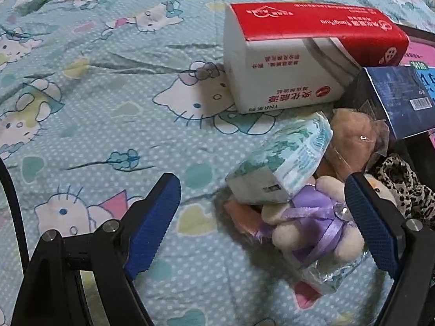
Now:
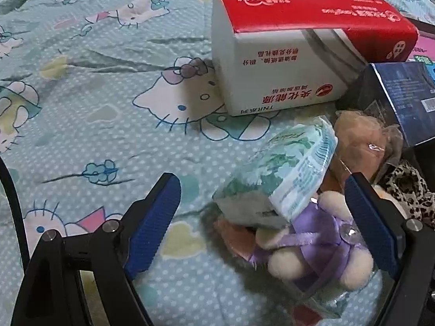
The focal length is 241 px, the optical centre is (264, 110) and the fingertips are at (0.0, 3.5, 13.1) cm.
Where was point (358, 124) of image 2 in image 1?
[351, 119]
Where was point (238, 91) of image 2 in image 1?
[247, 91]
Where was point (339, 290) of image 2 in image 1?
[334, 265]
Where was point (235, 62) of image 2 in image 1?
[245, 67]
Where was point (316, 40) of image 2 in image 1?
[315, 47]
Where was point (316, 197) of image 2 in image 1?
[314, 182]
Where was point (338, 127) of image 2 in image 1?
[334, 123]
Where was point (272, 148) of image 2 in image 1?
[276, 138]
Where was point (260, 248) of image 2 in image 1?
[265, 223]
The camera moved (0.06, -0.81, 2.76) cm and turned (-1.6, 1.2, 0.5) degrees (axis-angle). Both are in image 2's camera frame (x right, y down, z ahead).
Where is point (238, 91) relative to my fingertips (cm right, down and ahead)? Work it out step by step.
Same point in image 1: (247, 91)
Lens distortion: small
With the camera's turn undone = (247, 91) rotated by (1.6, -1.2, -0.5) degrees = (242, 84)
Disparity in y = 84 - 91 = -7 px, too small to triangulate
Depth ≈ 17.3 cm
Right of the camera = (x - centre x) · depth / focal length = (238 - 264) · 17.3 / 241 = -1.9 cm
Down from the camera = (y - centre y) · depth / focal length = (91 - 110) · 17.3 / 241 = -1.4 cm
Offset = (right, down, depth) - fingertips = (-1.9, -1.4, 17.3) - (0.0, 3.5, 13.1) = (-1.9, -4.9, 4.2) cm
Between the fingers? no
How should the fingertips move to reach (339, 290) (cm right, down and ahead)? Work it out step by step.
Same point in image 1: (334, 265)
Lens distortion: too large to triangulate
Depth ≈ 11.3 cm
Right of the camera ≈ 4.6 cm
Down from the camera ≈ 11.1 cm
Offset = (right, down, depth) - fingertips = (4.6, 11.1, 11.3) - (0.0, 3.5, 13.1) = (4.6, 7.6, -1.8) cm
Between the fingers? no
